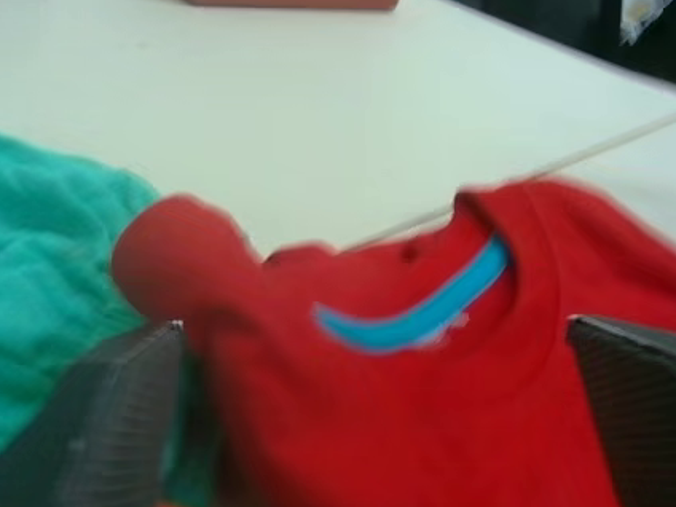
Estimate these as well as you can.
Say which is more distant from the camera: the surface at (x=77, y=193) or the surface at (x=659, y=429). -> the surface at (x=77, y=193)
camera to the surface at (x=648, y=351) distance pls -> about 8.2 centimetres
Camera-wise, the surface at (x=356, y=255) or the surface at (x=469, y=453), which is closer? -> the surface at (x=469, y=453)
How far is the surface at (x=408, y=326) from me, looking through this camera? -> about 19.2 centimetres
